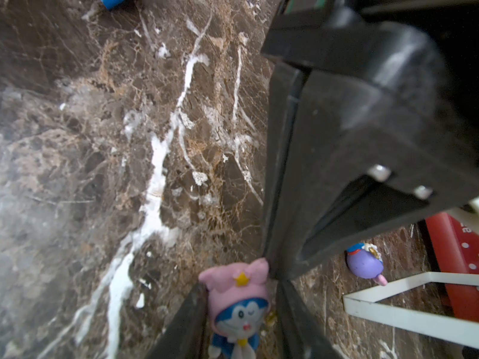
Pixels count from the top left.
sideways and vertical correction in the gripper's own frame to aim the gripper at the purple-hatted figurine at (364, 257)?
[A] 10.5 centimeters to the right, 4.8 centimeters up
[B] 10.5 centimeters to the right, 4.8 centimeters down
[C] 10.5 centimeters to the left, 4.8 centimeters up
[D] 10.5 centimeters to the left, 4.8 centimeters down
B
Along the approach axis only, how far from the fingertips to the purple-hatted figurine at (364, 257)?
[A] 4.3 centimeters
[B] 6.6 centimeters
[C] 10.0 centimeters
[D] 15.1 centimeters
B
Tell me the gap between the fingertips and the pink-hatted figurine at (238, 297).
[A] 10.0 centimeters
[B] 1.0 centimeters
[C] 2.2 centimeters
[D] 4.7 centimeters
B
